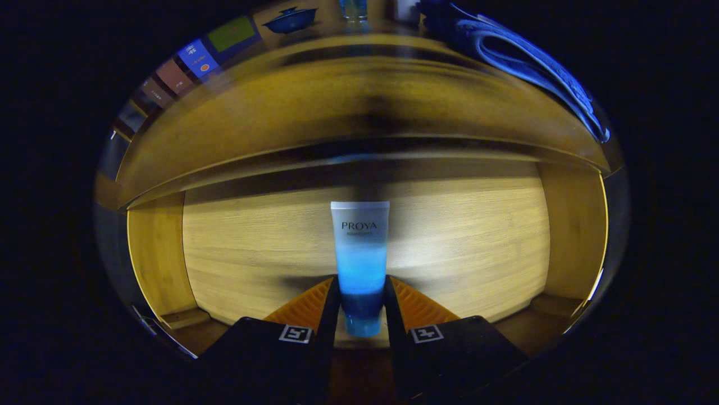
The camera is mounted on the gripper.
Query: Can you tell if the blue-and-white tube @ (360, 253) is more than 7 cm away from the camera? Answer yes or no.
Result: Yes.
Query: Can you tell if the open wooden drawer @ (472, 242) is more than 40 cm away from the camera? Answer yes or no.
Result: No.
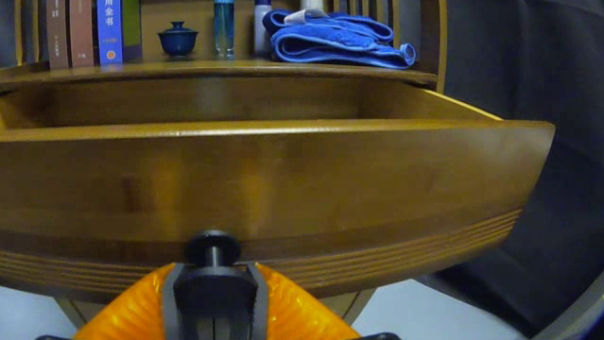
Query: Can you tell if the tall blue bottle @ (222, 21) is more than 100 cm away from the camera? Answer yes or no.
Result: No.
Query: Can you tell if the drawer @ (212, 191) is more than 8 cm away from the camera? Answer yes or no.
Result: Yes.
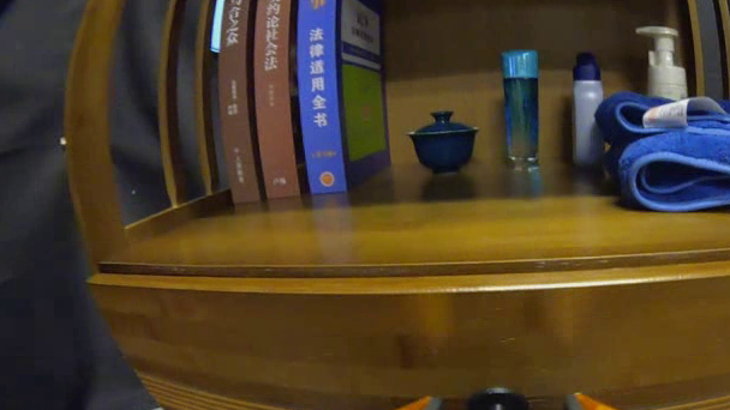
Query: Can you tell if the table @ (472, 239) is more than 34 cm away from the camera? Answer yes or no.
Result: No.
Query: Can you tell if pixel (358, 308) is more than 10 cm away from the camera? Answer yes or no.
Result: Yes.
